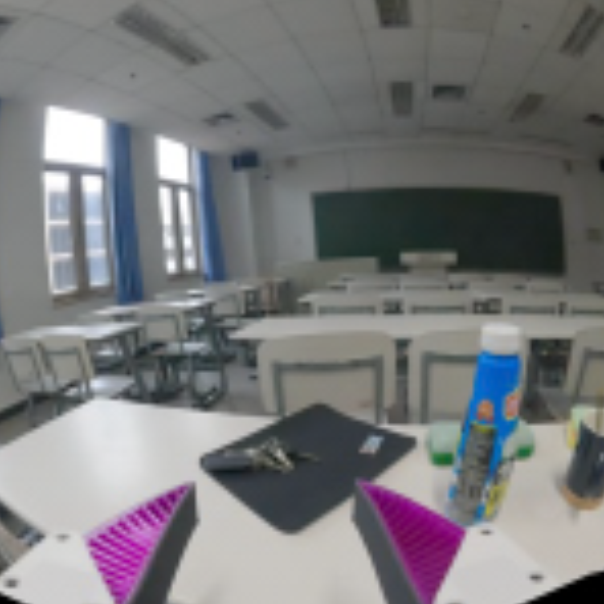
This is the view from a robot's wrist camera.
Operator: how far past the surface at [369, 75] is the green chalkboard at [438, 222], depth-wise
[metres] Just the number.
Robot: 2.49
Operator: Can you estimate how far the dark flat folder at [312, 475] is from the green chalkboard at [438, 222], in metres? Just the number.
Robot: 6.06
Operator: From this vantage point, how far off is the dark flat folder at [312, 475], in metres? Just the number.
Robot: 0.43
Operator: the camera and the surface at [410, 312] less than 2.9 metres apart? True or false?
Robot: true
Operator: whether the surface at [10, 148] is farther from the viewer than the surface at [516, 267]
True or false?
Robot: false
Operator: How far off is the surface at [295, 214] from the surface at [10, 148], in metres? Just the number.
Robot: 4.90
Operator: How far into the scene is the surface at [295, 214], counting from the camera, in metres? Just the number.
Robot: 6.39
Operator: Which sits closer to the camera, the surface at [373, 263] or the surface at [75, 153], in this frame?
Robot: surface at [75, 153]
